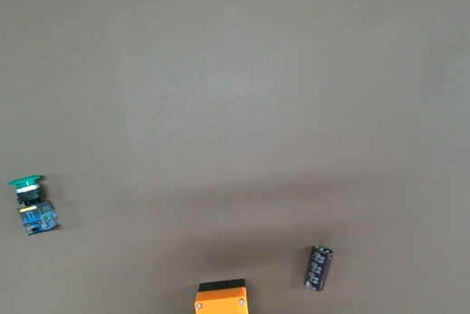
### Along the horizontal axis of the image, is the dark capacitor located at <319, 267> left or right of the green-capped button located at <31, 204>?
Right.

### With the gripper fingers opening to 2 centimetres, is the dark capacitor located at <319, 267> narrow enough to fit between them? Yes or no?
No.

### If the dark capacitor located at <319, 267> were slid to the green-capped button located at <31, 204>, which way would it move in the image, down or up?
Up.

